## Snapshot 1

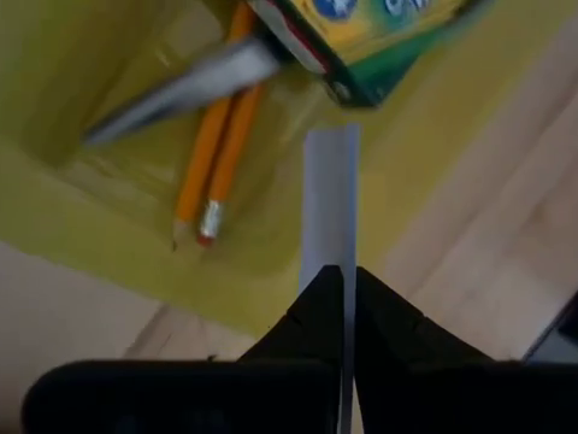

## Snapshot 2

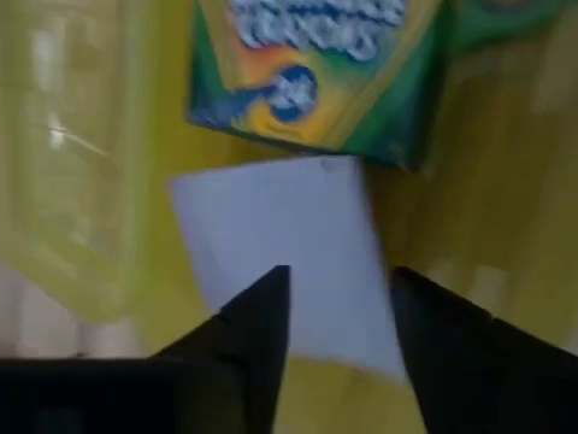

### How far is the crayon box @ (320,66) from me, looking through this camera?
Depth: 10.4 centimetres.

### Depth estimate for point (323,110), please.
About 10.6 centimetres.

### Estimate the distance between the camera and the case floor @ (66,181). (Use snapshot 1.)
I'd estimate 13.4 centimetres.

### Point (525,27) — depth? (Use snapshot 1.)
It's roughly 19.9 centimetres from the lens.

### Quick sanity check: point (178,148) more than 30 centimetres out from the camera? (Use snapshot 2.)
no

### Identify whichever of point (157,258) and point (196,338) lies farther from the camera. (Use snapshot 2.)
I think point (157,258).

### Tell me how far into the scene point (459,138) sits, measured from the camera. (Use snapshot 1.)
Depth: 20.9 centimetres.

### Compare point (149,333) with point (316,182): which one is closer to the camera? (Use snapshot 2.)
Looks like point (316,182).

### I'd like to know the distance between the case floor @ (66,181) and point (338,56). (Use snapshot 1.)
It's about 9.9 centimetres.

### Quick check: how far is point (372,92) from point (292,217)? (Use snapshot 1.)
The distance is about 7.1 centimetres.

